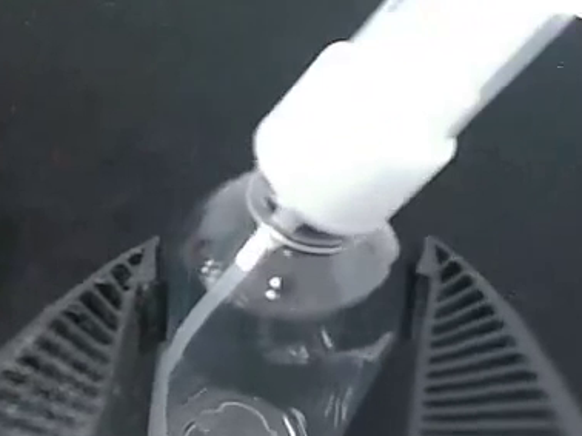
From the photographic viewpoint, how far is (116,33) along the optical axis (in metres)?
0.272

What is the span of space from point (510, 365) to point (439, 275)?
0.075 ft

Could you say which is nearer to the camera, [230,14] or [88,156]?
[88,156]

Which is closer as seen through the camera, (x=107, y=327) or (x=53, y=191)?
(x=107, y=327)

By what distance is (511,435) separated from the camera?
9.0cm

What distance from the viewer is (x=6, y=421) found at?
0.292 feet

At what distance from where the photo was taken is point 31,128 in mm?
230

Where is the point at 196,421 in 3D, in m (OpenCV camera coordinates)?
(-0.017, 0.037, 0.131)

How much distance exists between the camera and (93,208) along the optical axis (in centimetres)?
21.4

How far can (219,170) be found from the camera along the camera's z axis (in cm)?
23.4

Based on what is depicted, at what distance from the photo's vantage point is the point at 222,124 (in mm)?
248

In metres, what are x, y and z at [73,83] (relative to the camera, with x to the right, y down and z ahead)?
(-0.079, -0.049, 0.247)

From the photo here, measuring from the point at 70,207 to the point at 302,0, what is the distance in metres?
0.154

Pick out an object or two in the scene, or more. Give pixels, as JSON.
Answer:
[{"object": "clear bottle", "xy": [279, 361]}]

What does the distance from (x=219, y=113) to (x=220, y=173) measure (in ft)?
0.098

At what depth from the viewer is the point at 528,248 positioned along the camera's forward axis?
237 mm

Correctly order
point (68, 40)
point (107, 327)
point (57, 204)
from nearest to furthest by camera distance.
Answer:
point (107, 327) → point (57, 204) → point (68, 40)

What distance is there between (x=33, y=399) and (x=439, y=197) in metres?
0.175
